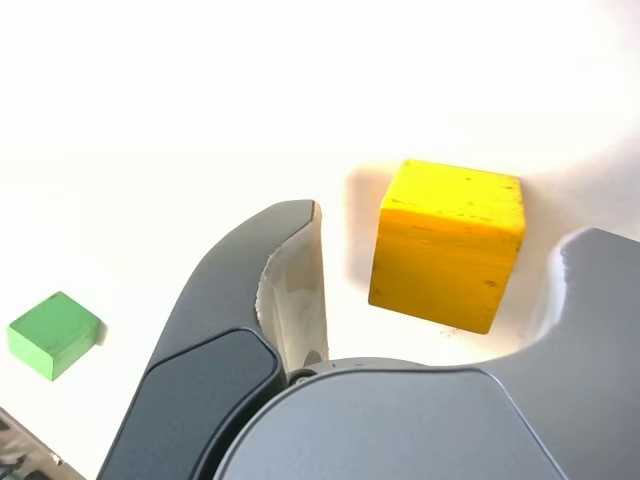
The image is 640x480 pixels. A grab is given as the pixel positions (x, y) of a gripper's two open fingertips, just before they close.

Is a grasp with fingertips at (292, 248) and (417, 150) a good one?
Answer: No

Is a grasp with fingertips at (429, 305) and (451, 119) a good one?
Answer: Yes

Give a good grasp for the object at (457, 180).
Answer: [[366, 211], [538, 244]]

